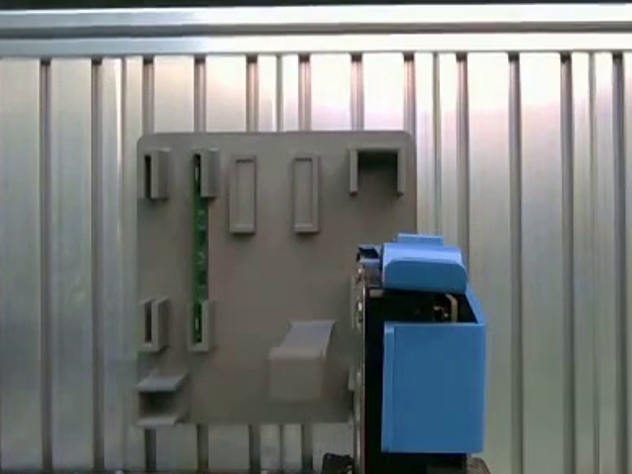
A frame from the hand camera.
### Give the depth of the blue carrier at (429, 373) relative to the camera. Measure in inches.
4.7 inches

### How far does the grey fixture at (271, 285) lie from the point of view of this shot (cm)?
48.3 centimeters

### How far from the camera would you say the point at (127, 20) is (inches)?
19.4 inches

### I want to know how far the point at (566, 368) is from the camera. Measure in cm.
47.7 centimeters

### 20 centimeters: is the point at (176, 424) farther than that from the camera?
Yes

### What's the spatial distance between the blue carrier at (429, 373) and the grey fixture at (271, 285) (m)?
0.366 meters

